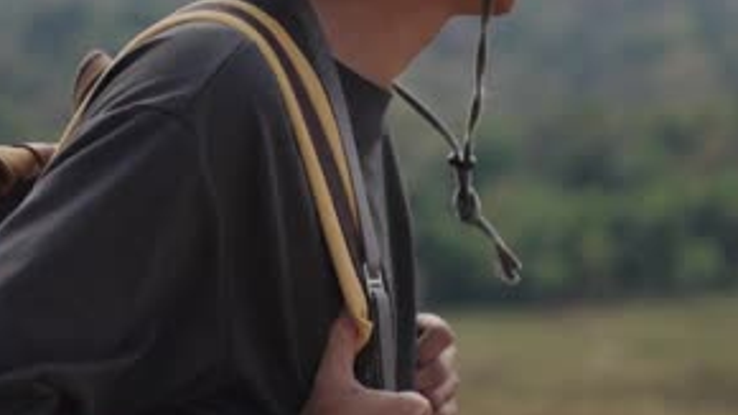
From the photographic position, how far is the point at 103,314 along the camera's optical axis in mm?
1481

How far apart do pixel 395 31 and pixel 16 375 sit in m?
0.54

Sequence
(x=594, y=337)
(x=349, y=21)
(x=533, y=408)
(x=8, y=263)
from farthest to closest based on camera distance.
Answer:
(x=594, y=337) > (x=533, y=408) > (x=349, y=21) > (x=8, y=263)

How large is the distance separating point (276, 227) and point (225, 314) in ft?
0.28

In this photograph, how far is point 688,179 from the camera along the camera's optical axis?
249ft

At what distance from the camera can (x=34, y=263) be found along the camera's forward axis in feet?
4.76

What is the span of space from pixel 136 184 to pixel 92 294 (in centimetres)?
9

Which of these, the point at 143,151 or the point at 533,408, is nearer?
the point at 143,151

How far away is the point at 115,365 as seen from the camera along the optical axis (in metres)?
1.50

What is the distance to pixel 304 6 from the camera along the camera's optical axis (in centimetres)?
171

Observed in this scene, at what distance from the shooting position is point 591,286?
67776mm

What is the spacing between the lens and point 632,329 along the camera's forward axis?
5846 centimetres

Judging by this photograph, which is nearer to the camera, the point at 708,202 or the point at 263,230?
the point at 263,230

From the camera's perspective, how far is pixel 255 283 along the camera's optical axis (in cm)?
160

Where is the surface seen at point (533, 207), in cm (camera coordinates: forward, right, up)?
(7029, 619, 0)

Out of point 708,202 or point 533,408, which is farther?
point 708,202

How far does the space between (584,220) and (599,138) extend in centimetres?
968

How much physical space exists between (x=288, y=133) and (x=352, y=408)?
9.5 inches

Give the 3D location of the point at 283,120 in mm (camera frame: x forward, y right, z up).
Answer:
(1590, -73, 74)

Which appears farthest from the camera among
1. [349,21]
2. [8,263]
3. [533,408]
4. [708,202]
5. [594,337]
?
[708,202]

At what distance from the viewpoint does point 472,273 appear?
61389 mm

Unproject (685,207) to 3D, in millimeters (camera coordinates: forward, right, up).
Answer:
(71442, 12148, 2)

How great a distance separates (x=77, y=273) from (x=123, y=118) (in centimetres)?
13
